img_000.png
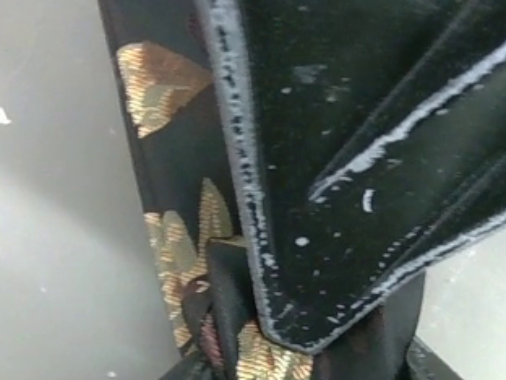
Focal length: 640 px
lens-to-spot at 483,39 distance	8cm
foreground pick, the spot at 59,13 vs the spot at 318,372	the spot at 318,372
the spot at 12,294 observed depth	15cm
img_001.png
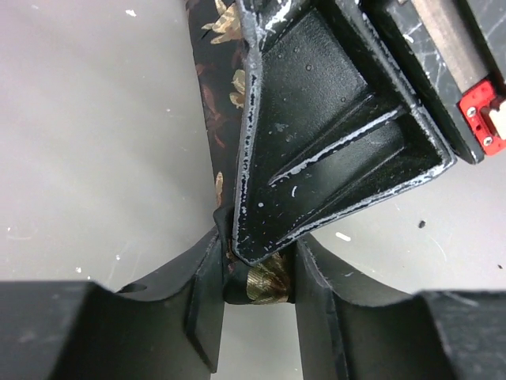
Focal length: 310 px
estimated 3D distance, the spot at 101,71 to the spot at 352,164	16cm
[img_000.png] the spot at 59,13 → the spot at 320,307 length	10cm
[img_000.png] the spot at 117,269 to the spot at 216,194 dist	3cm
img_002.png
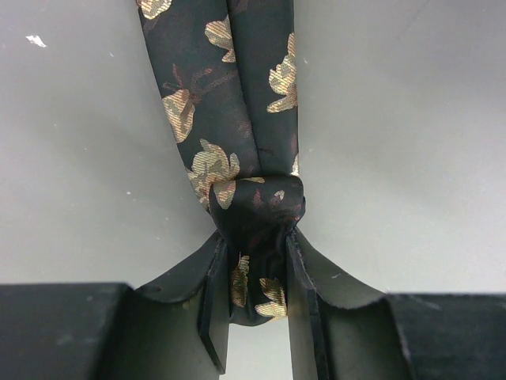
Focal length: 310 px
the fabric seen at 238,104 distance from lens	12cm
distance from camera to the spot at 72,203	14cm
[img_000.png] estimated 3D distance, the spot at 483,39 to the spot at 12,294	12cm
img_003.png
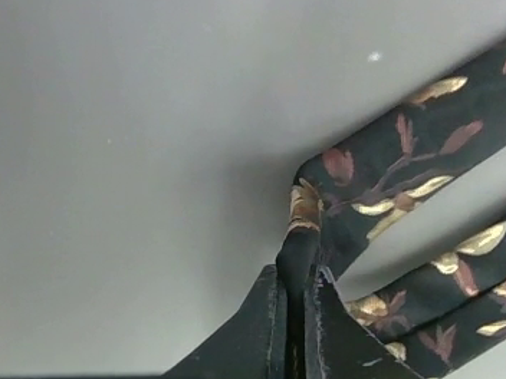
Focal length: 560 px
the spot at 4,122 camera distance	14cm
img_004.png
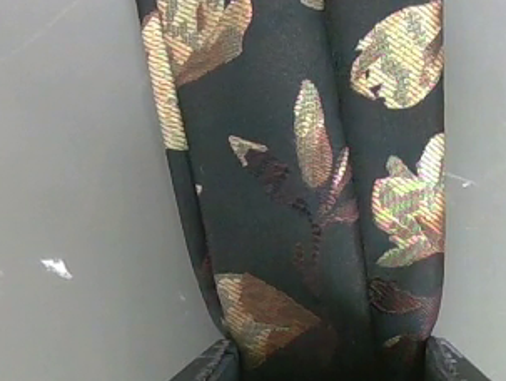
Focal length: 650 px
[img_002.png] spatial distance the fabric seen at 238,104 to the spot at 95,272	11cm
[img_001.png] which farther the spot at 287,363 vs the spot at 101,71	the spot at 101,71
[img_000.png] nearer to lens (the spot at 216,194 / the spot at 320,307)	the spot at 320,307
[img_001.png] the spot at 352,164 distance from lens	10cm
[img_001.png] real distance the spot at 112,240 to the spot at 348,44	15cm
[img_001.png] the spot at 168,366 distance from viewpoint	6cm
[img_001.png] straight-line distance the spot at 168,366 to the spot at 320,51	8cm
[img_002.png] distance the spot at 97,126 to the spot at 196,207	6cm
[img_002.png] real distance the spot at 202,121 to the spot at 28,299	9cm
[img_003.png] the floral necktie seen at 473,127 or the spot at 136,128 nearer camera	the spot at 136,128
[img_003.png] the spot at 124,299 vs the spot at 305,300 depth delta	5cm
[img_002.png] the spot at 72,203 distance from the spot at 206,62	9cm
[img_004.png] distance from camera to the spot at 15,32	14cm
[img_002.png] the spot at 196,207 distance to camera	15cm
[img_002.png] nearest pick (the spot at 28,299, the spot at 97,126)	the spot at 28,299
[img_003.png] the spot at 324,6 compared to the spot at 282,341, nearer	the spot at 282,341
